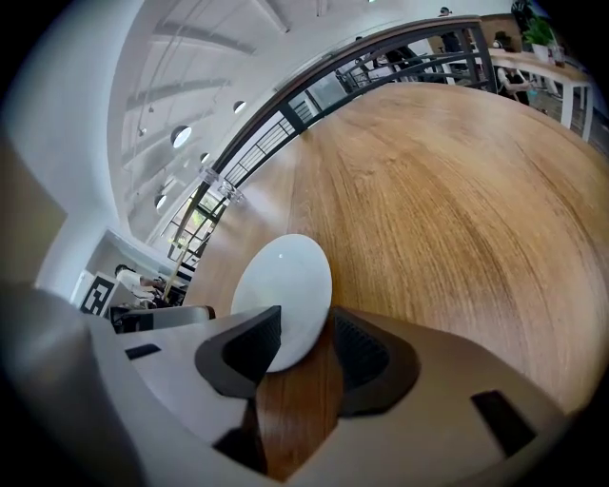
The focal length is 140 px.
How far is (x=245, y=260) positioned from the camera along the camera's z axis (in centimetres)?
24.1

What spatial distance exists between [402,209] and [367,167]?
9.0cm

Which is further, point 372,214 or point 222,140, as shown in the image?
point 222,140

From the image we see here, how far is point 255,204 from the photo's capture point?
383mm

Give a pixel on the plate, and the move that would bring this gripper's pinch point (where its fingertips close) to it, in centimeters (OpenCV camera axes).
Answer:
(284,284), offset (-1.1, -0.9, 2.4)

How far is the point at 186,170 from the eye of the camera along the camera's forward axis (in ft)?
14.42

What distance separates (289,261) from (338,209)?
8.2cm

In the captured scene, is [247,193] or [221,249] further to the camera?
[247,193]

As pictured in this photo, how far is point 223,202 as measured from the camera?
1177 millimetres

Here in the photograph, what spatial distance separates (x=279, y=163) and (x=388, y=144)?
0.43 m

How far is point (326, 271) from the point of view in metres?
0.12

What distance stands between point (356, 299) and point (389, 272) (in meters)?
0.03

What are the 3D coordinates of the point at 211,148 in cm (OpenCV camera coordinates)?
(-392.9, -379.6, 487.4)

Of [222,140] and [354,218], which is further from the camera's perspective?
[222,140]

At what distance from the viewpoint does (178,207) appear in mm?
4027

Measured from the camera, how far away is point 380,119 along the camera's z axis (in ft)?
0.73

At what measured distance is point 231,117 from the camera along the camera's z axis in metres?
3.93

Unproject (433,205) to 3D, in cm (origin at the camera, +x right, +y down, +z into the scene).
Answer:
(10.5, -2.6, 9.2)
